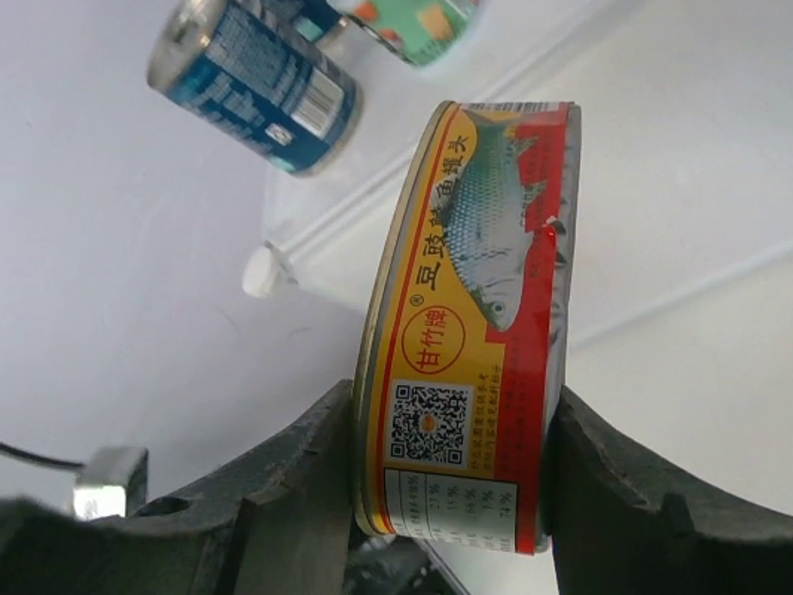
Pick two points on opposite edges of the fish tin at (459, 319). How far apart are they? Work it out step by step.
Physical span: about 4.5 cm
Edges: (369, 311), (566, 329)
Apparent span = sqrt((566 - 369)^2 + (329 - 311)^2) = 198 px
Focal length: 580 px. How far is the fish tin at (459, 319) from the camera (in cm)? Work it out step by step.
Distance from the camera = focal length * physical span / apparent span = 580 * 4.5 / 198 = 13.2 cm
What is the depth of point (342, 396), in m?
0.131
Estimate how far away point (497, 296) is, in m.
0.131
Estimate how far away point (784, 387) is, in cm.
45.1
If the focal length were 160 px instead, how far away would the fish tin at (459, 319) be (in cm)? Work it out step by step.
Distance from the camera = focal length * physical span / apparent span = 160 * 4.5 / 198 = 3.6 cm
